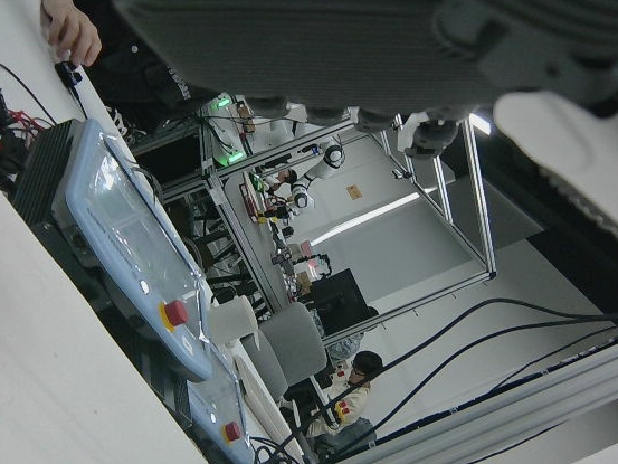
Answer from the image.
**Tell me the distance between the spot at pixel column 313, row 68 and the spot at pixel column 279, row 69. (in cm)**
0.6 centimeters

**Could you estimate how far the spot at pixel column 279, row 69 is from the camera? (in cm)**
9.1 centimeters

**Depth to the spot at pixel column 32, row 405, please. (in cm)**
33.1 centimeters

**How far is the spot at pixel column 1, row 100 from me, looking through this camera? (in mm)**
608 millimeters

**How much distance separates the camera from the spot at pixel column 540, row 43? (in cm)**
6.8 centimeters

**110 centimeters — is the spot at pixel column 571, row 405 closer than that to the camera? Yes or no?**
Yes

